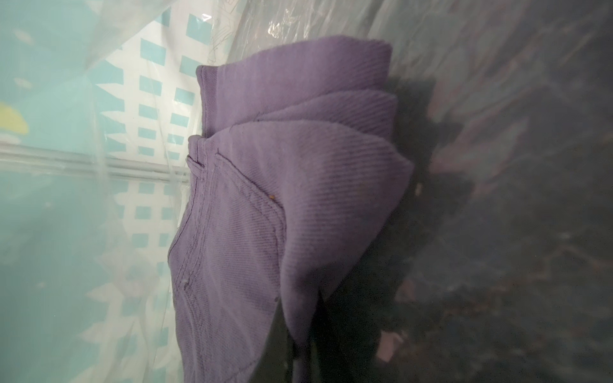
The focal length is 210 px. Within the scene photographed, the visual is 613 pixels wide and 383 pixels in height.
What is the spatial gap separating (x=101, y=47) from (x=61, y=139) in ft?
0.782

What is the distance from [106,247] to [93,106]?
0.254 metres

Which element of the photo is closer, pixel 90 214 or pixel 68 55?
pixel 68 55

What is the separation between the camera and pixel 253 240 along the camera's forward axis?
117 millimetres

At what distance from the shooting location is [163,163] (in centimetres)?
52.8

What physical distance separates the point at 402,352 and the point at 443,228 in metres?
0.041

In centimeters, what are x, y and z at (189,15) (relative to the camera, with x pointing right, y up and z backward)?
(-14.9, 20.9, -28.2)

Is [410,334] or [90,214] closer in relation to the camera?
[410,334]

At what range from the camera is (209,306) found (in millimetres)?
158

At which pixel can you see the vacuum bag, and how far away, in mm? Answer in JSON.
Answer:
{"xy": [252, 23], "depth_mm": 225}

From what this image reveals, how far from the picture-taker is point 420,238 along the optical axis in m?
0.069

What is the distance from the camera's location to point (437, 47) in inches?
2.72

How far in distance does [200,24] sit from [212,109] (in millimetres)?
170

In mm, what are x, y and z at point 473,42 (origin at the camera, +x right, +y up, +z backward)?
(49, 38, -61)

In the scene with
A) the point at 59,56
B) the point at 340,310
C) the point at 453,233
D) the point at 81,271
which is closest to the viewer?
the point at 453,233

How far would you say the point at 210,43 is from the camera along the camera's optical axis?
0.314m

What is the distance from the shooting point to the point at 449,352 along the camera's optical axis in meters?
0.060

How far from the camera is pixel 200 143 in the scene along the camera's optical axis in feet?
0.658
